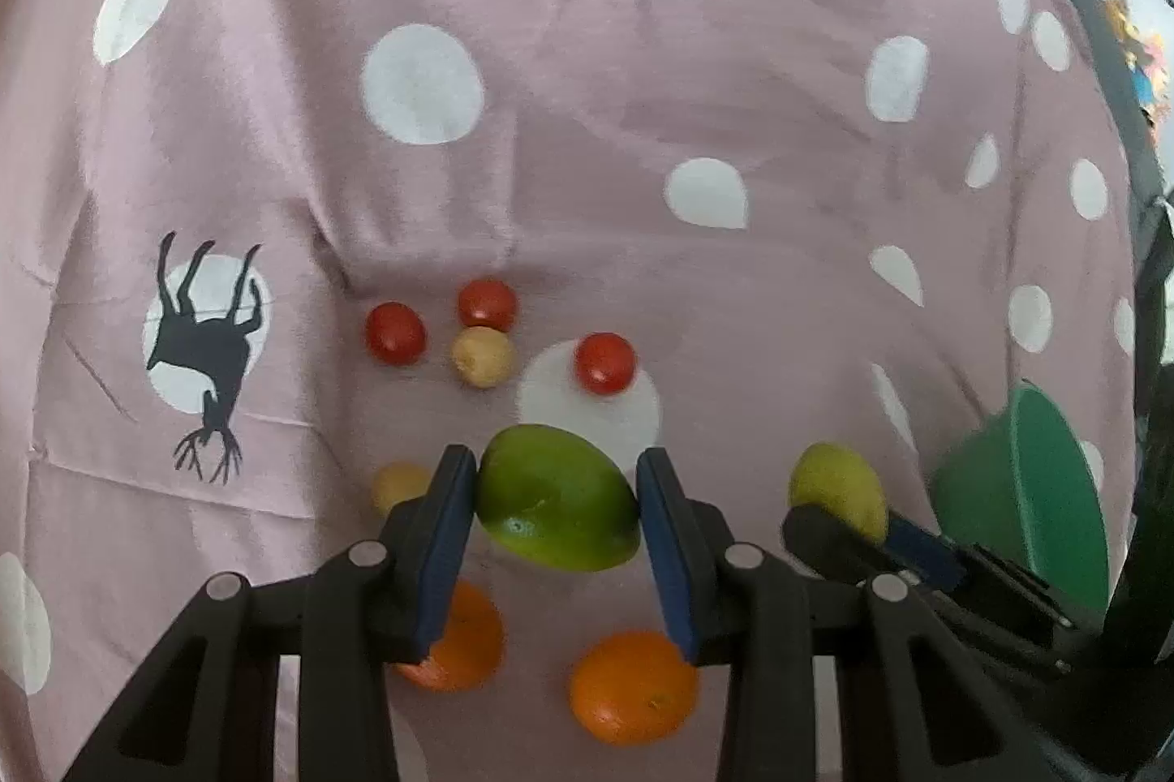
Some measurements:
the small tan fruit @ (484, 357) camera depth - 20.9 centimetres
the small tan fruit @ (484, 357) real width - 2.8 centimetres
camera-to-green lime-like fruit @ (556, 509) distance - 11.0 centimetres
